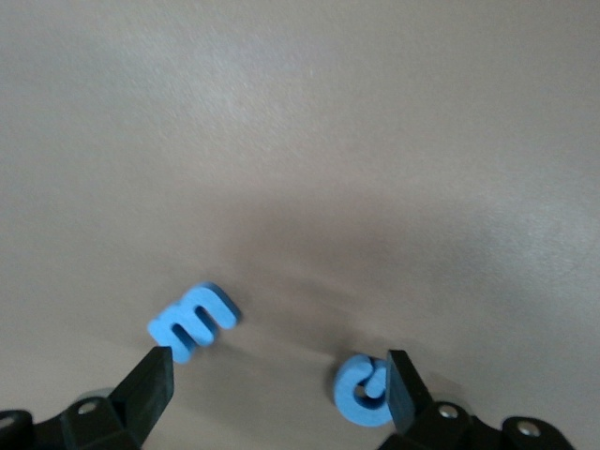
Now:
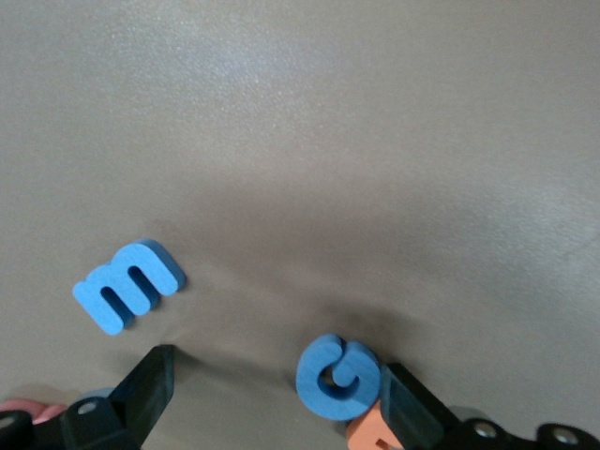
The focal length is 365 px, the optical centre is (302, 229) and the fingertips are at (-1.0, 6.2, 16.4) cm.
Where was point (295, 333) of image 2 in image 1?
[332, 355]
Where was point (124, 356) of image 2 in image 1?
[191, 381]
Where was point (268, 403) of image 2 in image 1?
[311, 416]
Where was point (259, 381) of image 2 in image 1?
[302, 397]
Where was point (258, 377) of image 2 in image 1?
[302, 394]
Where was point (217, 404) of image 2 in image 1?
[269, 419]
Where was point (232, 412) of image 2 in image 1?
[280, 425]
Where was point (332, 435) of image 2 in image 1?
[366, 440]
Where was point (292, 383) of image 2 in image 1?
[332, 398]
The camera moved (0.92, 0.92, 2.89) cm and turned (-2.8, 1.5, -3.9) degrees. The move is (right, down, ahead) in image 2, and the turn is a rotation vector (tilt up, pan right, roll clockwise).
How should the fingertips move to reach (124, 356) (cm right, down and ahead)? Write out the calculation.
Match in image 1: (191, 381)
Lens distortion: small
With the camera's turn undone = (191, 381) rotated by (2.8, -1.5, 3.9) degrees = (173, 354)
Parallax in x = 173 − 124 = 49 px
Pixels from centre = 173 − 302 = -129 px
Depth = (focal length × move right − pixels from centre × move ahead) / parallax = (365 × 0.92 − (-129) × 2.89) / 49 = (335.8 − (-372.81)) / 49 = 708.61 / 49 = 14.5 cm
Right of the camera = (x − centre x) × depth / focal length = (124 − 302) × 14.5 / 365 = -7.1 cm
Down from the camera = (y − centre y) × depth / focal length = (356 − 229) × 14.5 / 365 = 5.0 cm
Offset = (right, down, depth) − fingertips = (-7.1, 5.0, 14.5) − (-1.0, 6.2, 16.4) = (-6.1, -1.2, -1.9) cm
Would closing now pinch that exact spot? no
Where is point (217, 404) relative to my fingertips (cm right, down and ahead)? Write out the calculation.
Match in image 1: (269, 419)
Lens distortion: small
With the camera's turn undone = (269, 419) rotated by (2.8, -1.5, 3.9) degrees = (248, 395)
Parallax in x = 248 − 217 = 31 px
Pixels from centre = 248 − 302 = -54 px
Depth = (focal length × move right − pixels from centre × move ahead) / parallax = (365 × 0.92 − (-54) × 2.89) / 31 = (335.8 − (-156.06)) / 31 = 491.86 / 31 = 15.9 cm
Right of the camera = (x − centre x) × depth / focal length = (217 − 302) × 15.9 / 365 = -3.7 cm
Down from the camera = (y − centre y) × depth / focal length = (404 − 229) × 15.9 / 365 = 7.6 cm
Offset = (right, down, depth) − fingertips = (-3.7, 7.6, 15.9) − (-1.0, 6.2, 16.4) = (-2.7, 1.4, -0.5) cm
Would closing now pinch that exact spot? maybe
